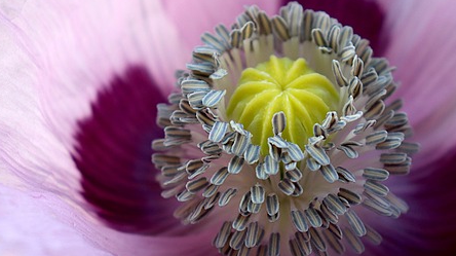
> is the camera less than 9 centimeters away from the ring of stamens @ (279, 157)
No.
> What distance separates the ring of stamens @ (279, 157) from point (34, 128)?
Around 3.2 centimeters.
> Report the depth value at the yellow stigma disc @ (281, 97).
Around 18.8 centimeters.
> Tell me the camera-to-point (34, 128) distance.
Around 17.3 centimeters.
